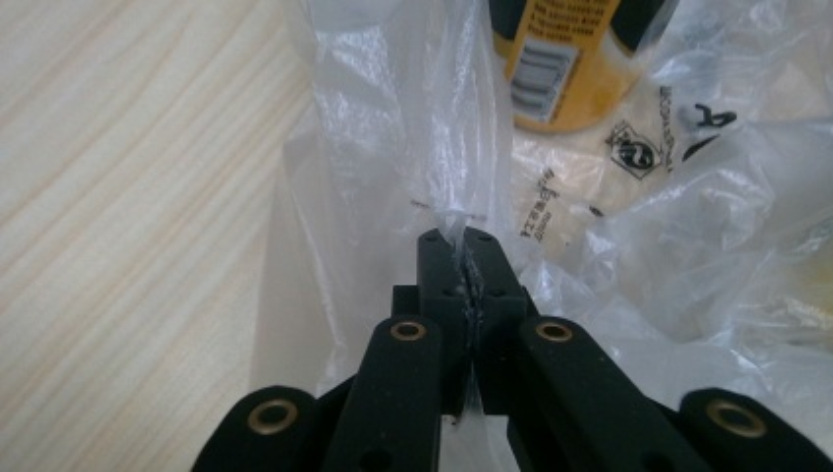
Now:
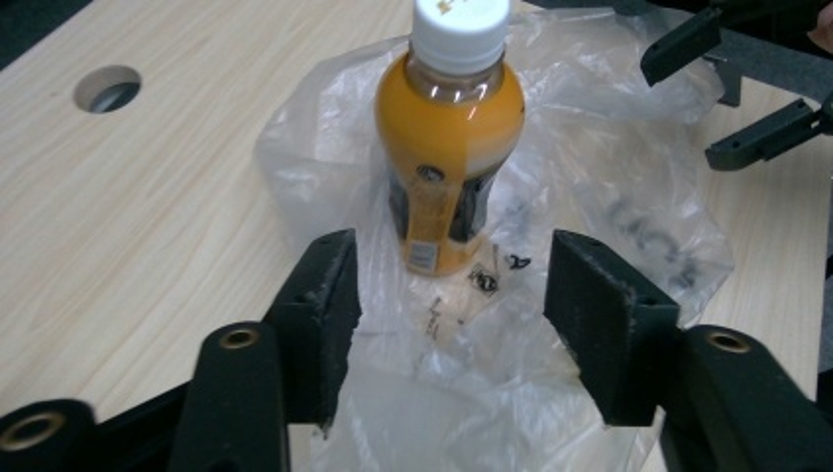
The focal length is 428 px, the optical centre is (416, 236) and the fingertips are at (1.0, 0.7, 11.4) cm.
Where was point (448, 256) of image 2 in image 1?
[585, 89]
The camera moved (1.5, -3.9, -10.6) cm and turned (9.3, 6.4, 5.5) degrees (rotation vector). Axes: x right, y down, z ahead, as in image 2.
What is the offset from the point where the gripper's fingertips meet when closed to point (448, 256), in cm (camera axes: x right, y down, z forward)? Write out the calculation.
Match in image 1: (585, 89)
Lens distortion: small
Corrected for the turn = (585, 89) rotated by (-9.3, -6.4, -5.5) degrees = (516, 155)
Disparity in y = 155 - 256 = -101 px
Pixels from centre = 155 - 236 = -81 px
Depth = (focal length * move down - pixels from centre * move ahead) / disparity = (428 * (-3.9) - (-81) * (-10.6)) / (-101) = (-1669.2 - 858.6) / (-101) = -2527.8 / (-101) = 25.0 cm
Right of the camera = (x - centre x) * depth / focal length = (448 - 416) * 25.0 / 428 = 1.9 cm
Down from the camera = (y - centre y) * depth / focal length = (256 - 236) * 25.0 / 428 = 1.2 cm
From the fingertips = (right, down, depth) - fingertips = (1.9, 1.2, 25.0) - (1.0, 0.7, 11.4) = (0.9, 0.5, 13.6) cm
Between the fingers? no
